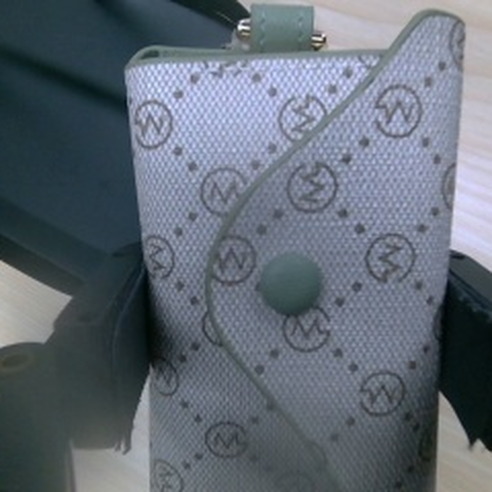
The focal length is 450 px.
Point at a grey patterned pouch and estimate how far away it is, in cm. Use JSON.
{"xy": [292, 267], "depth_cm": 7.5}
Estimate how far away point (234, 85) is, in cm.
7.2
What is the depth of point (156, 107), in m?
0.075
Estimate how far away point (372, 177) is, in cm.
7.2
